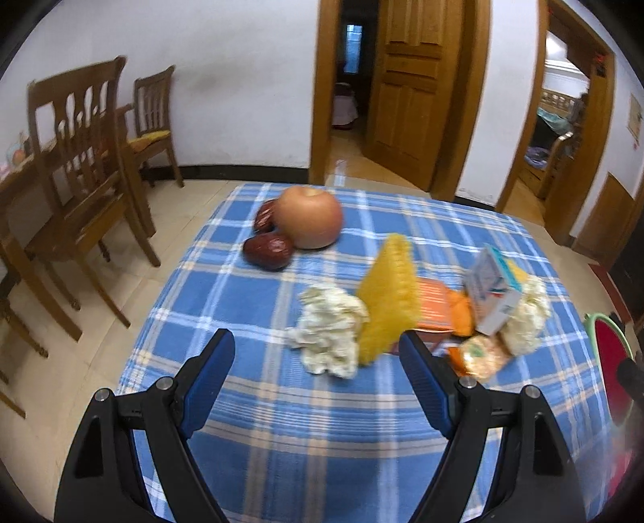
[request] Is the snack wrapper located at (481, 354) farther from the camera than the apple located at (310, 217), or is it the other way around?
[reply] My answer is the apple.
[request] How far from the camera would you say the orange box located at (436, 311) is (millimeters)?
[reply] It's 164 mm away.
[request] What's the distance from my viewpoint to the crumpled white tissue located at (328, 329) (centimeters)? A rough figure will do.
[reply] 16 cm.
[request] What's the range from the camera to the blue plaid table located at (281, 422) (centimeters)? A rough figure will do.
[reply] 14 cm or so.
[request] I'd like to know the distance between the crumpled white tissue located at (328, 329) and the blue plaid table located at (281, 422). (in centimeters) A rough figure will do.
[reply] approx 7 cm
